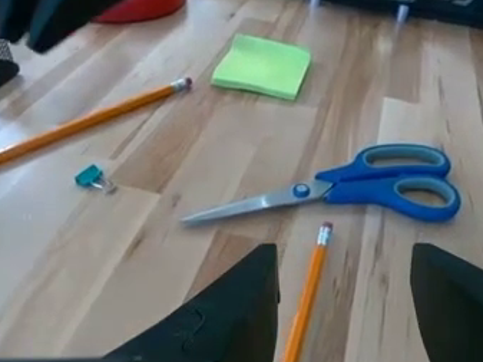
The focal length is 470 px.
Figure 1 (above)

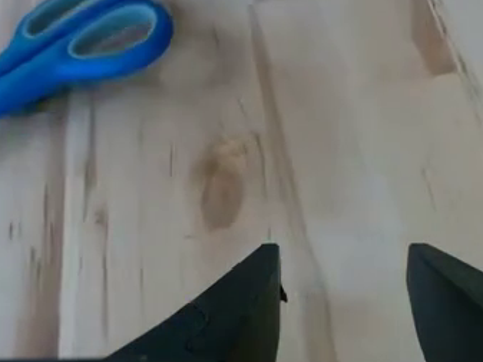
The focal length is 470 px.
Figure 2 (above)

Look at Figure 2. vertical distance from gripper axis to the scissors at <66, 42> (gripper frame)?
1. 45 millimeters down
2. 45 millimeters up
2. 45 millimeters up
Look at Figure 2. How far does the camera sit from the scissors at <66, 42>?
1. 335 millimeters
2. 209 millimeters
2. 209 millimeters
